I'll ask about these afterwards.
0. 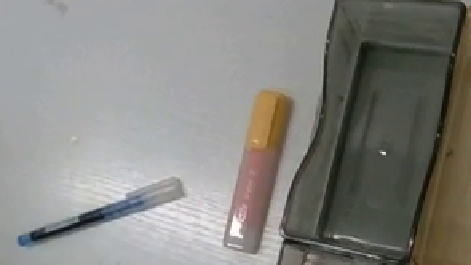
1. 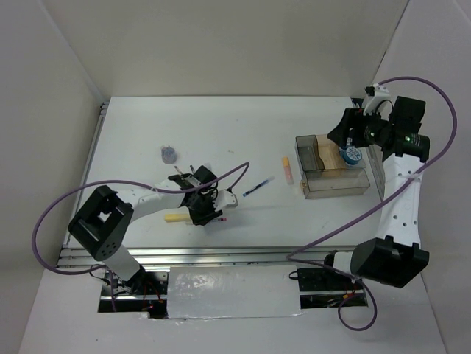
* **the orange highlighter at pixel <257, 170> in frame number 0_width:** 2.7 centimeters
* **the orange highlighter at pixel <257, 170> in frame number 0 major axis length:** 11.5 centimeters
